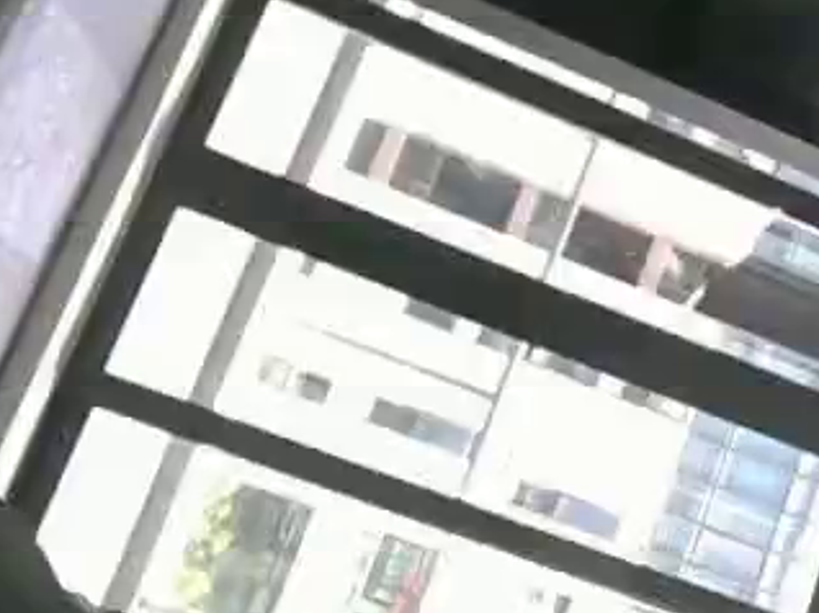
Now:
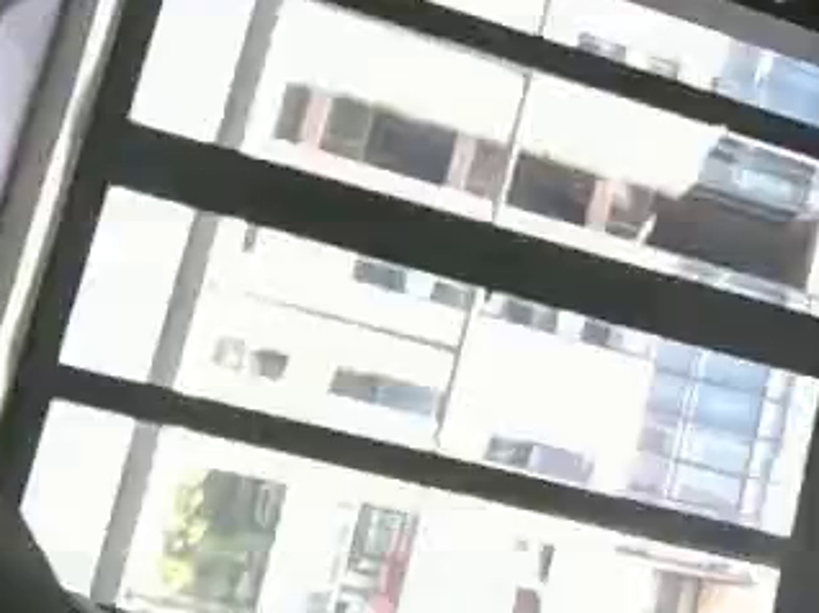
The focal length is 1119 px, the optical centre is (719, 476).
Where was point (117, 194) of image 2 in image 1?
[183, 216]
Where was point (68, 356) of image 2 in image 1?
[114, 367]
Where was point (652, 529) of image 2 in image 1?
[670, 593]
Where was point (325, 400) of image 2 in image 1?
[363, 430]
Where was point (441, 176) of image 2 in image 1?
[502, 222]
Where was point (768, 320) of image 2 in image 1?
[804, 405]
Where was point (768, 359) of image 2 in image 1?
[800, 443]
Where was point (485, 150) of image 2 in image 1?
[548, 201]
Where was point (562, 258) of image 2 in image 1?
[607, 320]
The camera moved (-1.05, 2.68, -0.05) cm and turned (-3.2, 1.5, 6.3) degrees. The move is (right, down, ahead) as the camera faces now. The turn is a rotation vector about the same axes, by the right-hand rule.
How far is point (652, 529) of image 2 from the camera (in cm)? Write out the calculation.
In image 1: (670, 593)
Lens distortion: small
With the camera's turn undone = (670, 593) rotated by (3.2, -1.5, -6.3) degrees = (651, 537)
Parallax in y = 537 − 529 = 8 px, too small to triangulate
Depth ≈ 270.1 cm
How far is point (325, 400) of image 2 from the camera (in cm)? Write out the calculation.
In image 1: (363, 430)
Lens distortion: small
With the camera's turn undone = (363, 430) rotated by (3.2, -1.5, -6.3) degrees = (323, 408)
Parallax in y = 408 − 400 = 8 px, too small to triangulate
Depth ≈ 260.9 cm
